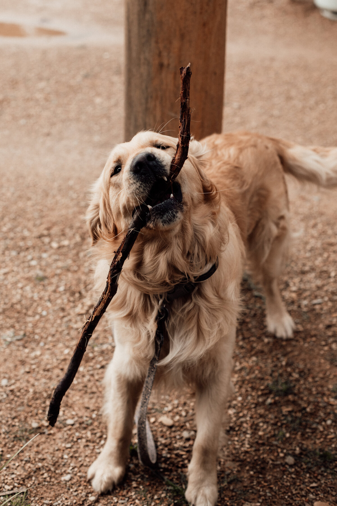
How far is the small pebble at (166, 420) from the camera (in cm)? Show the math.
Endpoints: (159, 417), (173, 424)
Physical size ≈ 10.8 cm
Apparent size = √((173 - 159)² + (424 - 417)²) = 16 px
Focal length ≈ 440 px
Depth = focal length × physical size / apparent size = 440 × 10.8 / 16 = 297.0 cm
